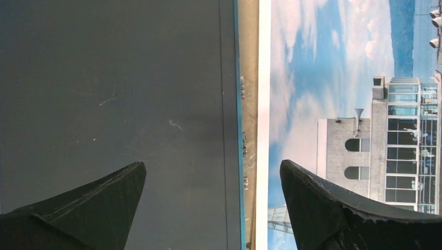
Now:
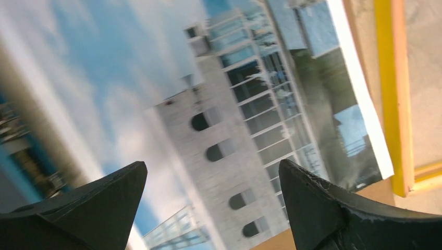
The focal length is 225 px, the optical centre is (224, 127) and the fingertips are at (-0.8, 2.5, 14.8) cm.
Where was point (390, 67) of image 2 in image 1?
out of view
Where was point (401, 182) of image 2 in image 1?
out of view
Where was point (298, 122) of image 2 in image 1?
[430, 182]
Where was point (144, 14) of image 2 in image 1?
[351, 58]
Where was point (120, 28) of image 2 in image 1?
[331, 60]
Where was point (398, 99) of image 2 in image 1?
out of view
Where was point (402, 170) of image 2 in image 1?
out of view
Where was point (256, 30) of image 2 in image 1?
[425, 99]
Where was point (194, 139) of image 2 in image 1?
[342, 155]
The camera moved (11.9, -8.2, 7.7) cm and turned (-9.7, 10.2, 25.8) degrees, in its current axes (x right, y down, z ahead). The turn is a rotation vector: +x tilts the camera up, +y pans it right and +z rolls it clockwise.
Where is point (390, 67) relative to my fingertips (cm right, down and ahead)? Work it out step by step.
Match in image 1: out of view, so can't triangulate
Depth by eye ≈ 23.5 cm
Right of the camera ≈ 17.6 cm
Down from the camera ≈ -6.4 cm
Offset = (right, down, depth) − fingertips = (17.6, -6.4, 23.5) − (-0.8, 2.5, 14.8) = (18.4, -8.9, 8.7) cm
Between the fingers? no
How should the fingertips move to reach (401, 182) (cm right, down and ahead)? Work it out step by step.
Match in image 1: out of view, so can't triangulate
Depth by eye ≈ 25.9 cm
Right of the camera ≈ 20.7 cm
Down from the camera ≈ 6.4 cm
Offset = (right, down, depth) − fingertips = (20.7, 6.4, 25.9) − (-0.8, 2.5, 14.8) = (21.5, 3.9, 11.1) cm
Between the fingers? no
